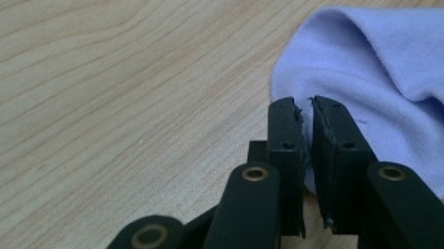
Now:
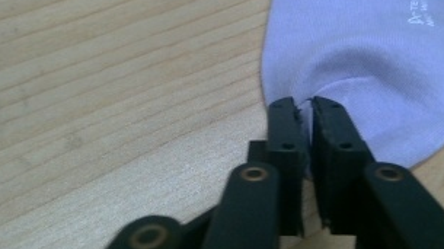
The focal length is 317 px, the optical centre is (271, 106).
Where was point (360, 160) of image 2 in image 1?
on the gripper
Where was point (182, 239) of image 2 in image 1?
on the gripper
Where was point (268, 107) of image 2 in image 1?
moved
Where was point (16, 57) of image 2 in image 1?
out of view
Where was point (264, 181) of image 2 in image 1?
on the gripper
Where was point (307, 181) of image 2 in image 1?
moved
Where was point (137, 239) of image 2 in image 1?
on the gripper
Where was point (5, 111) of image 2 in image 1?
out of view
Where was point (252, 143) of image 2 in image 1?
on the gripper
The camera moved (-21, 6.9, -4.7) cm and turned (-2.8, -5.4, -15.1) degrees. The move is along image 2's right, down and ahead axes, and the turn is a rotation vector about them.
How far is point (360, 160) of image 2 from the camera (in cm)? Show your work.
Match in image 1: it moves with the camera, so can't triangulate
Estimated depth ≈ 7.6 cm
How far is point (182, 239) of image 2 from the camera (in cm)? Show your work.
Match in image 1: it moves with the camera, so can't triangulate
Estimated depth ≈ 5.8 cm
